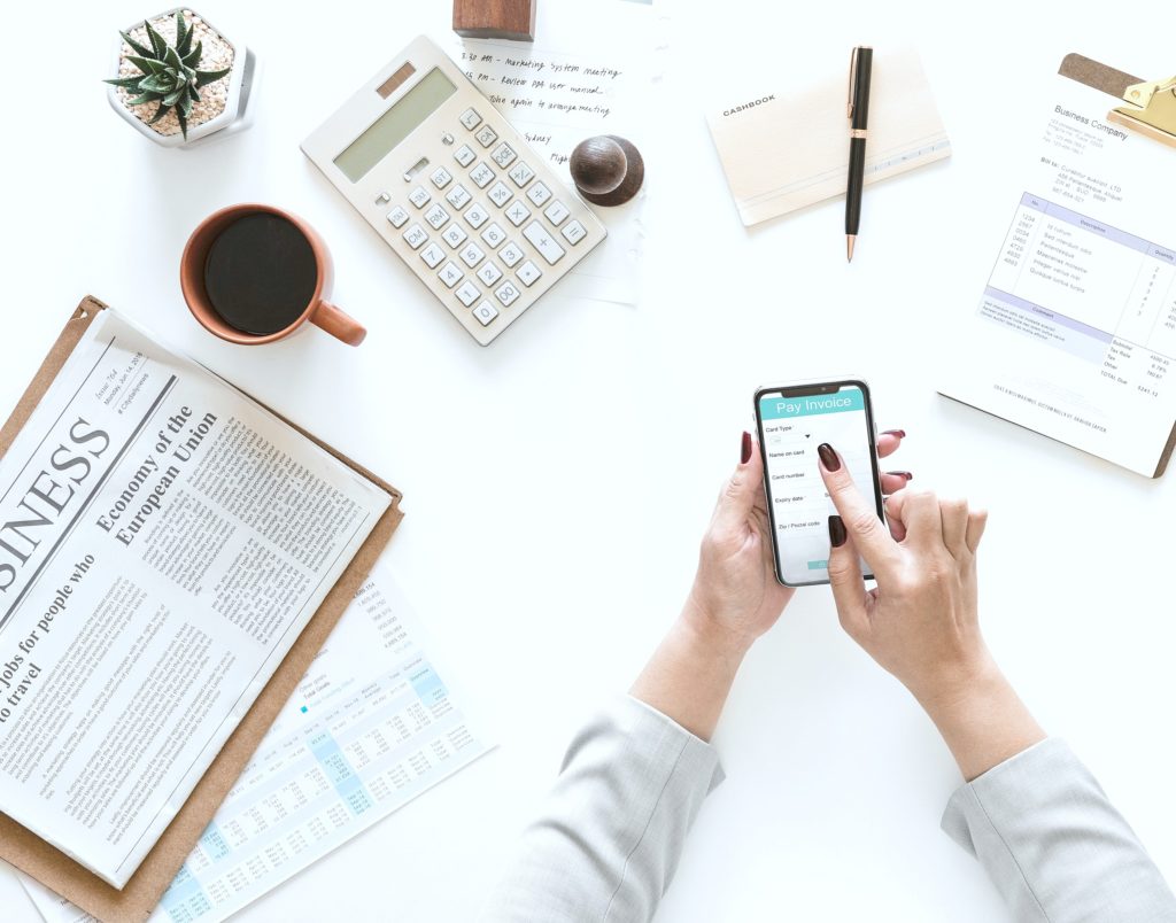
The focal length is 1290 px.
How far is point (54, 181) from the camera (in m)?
0.890
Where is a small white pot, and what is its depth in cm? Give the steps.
Pixel: (232, 93)
Edge pixels: (107, 99), (252, 88)
Size in the image = √((252 - 107)² + (99 - 88)²) = 145 px
True size ≈ 9.5 cm
Depth = focal length · true size / size in the image = 1290 · 9.5 / 145 = 84.5 cm
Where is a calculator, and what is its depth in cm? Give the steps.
Pixel: (453, 191)
Edge pixels: (361, 90), (547, 289)
Size in the image = √((547 - 361)² + (289 - 90)²) = 272 px
True size ≈ 18.5 cm
Depth = focal length · true size / size in the image = 1290 · 18.5 / 272 = 87.7 cm
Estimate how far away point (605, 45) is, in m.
0.877
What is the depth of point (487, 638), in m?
0.890
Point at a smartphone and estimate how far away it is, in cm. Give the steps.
Pixel: (802, 473)
Edge pixels: (797, 586), (824, 381)
Size in the image = √((824 - 797)² + (586 - 381)²) = 207 px
True size ≈ 13.3 cm
Depth = focal length · true size / size in the image = 1290 · 13.3 / 207 = 82.9 cm
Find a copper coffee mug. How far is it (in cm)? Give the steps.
Pixel: (311, 309)
Edge pixels: (185, 250), (365, 331)
Size in the image = √((365 - 185)² + (331 - 250)²) = 197 px
True size ≈ 12.7 cm
Depth = focal length · true size / size in the image = 1290 · 12.7 / 197 = 83.2 cm
